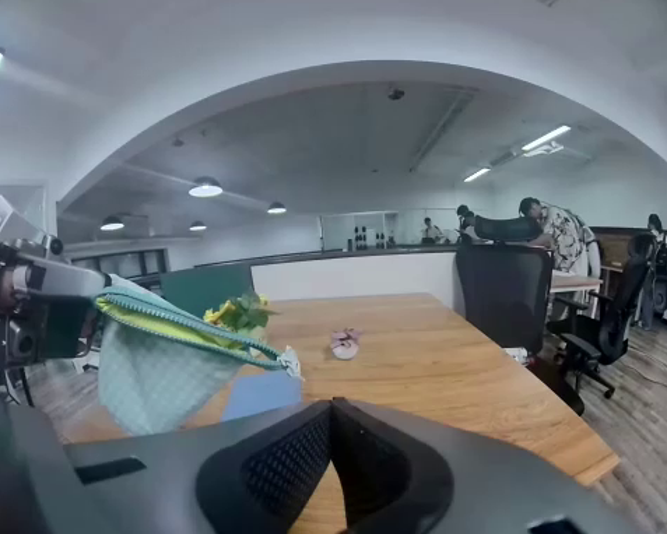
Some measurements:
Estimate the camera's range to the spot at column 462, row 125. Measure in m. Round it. Looks like 3.2 m.
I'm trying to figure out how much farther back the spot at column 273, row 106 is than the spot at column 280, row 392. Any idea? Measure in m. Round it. The spot at column 273, row 106 is 2.2 m farther back.
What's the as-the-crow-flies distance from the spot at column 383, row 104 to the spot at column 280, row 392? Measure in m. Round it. Roughly 3.8 m.
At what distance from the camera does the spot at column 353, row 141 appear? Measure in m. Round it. Its depth is about 3.8 m.
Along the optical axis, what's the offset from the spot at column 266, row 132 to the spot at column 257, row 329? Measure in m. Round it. Around -2.5 m, I think.
